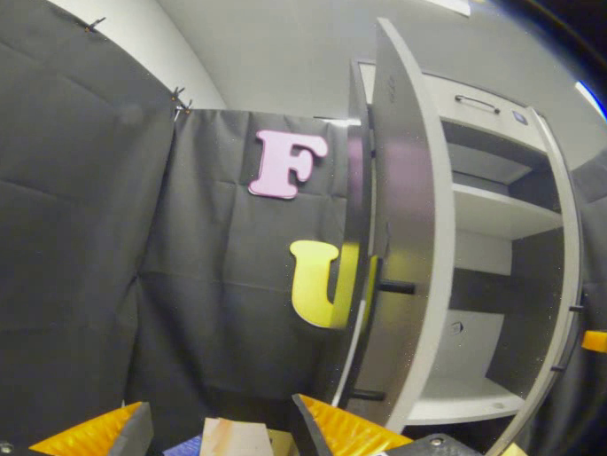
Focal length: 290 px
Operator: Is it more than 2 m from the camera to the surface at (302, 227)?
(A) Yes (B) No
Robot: B
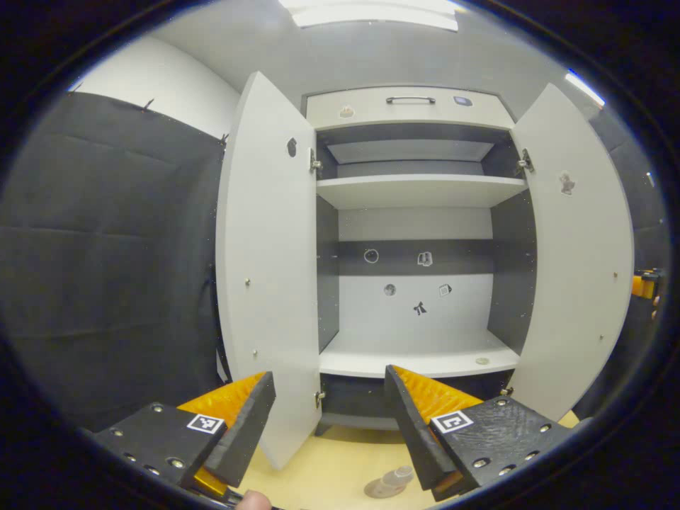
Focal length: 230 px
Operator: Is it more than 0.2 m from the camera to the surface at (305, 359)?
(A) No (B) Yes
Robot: B
